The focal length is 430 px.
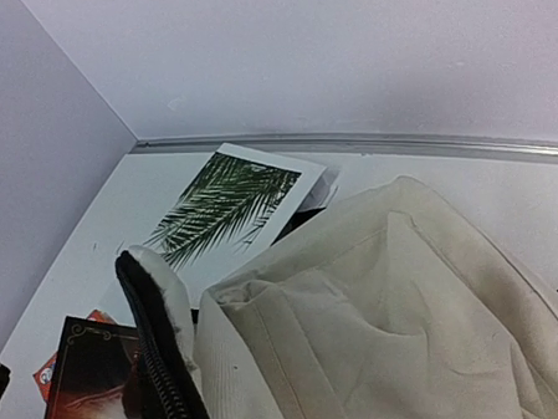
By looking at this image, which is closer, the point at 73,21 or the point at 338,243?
the point at 338,243

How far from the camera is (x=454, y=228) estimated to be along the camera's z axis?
353mm

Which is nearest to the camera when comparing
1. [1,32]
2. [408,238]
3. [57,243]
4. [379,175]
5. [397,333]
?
[397,333]

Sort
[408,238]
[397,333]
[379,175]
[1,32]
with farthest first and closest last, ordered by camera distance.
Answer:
1. [1,32]
2. [379,175]
3. [408,238]
4. [397,333]

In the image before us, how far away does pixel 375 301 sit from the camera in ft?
1.169

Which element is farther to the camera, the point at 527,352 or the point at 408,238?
the point at 408,238

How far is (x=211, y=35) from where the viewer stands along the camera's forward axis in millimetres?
520

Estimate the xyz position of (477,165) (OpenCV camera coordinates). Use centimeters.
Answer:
(21.7, -4.9, 43.3)

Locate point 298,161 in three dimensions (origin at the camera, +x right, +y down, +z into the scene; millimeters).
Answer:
(23, -56, 490)

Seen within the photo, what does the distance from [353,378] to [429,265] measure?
114 millimetres

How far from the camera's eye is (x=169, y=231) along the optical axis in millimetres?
512

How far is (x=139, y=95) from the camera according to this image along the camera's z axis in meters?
0.695

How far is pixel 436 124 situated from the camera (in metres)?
0.490

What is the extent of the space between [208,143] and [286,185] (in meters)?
0.272

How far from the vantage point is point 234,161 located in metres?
0.542

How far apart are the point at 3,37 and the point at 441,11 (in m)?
0.656

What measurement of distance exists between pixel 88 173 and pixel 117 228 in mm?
174

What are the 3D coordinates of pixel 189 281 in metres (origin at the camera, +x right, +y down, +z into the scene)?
(-0.095, 0.077, 0.444)

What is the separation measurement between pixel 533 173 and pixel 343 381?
289 millimetres

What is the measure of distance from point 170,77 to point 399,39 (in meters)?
0.359

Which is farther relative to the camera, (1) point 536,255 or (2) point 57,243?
(2) point 57,243

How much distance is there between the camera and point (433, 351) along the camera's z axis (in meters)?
0.302

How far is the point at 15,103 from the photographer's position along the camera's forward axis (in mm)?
612
